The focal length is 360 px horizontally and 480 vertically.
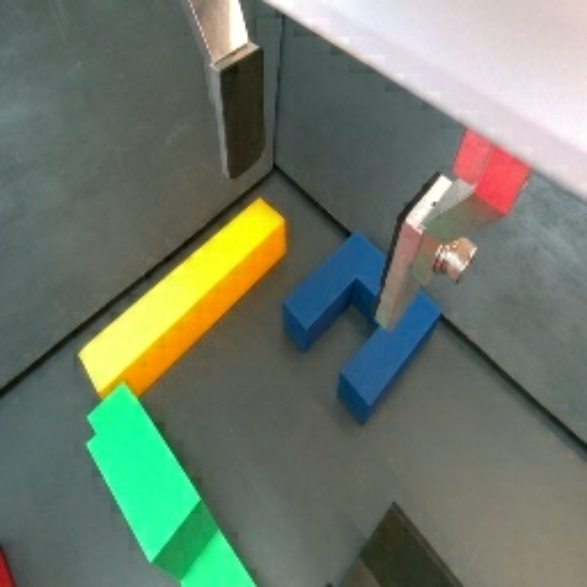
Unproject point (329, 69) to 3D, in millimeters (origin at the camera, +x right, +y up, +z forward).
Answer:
(48, 190, 400)

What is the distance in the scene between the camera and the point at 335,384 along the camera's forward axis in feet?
1.03

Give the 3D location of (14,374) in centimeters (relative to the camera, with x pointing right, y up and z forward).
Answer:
(-23.6, -5.1, 30.8)

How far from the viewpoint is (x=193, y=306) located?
310 mm

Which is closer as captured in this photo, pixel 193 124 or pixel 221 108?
pixel 221 108

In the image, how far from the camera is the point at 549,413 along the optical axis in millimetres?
302

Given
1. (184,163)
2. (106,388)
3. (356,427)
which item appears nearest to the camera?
(106,388)

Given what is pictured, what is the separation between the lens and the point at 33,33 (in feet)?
0.97

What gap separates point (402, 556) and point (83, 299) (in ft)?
1.02

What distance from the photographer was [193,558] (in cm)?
20.9

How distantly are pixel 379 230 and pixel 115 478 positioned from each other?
292mm

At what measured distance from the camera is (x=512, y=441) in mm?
291

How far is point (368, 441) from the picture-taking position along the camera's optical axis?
29.2 cm

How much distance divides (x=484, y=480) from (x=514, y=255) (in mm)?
145

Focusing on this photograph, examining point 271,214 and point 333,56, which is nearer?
point 271,214

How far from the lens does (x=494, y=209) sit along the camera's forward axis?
9.3cm

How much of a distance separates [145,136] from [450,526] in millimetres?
370

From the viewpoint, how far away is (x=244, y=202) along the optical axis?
0.42m

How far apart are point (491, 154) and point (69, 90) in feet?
1.16

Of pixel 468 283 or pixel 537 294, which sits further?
pixel 468 283

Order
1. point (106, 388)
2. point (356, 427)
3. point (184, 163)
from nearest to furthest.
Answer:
point (106, 388), point (356, 427), point (184, 163)

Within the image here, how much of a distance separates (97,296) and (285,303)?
7.14 inches

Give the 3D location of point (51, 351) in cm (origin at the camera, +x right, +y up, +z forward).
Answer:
(-21.6, -3.9, 32.8)
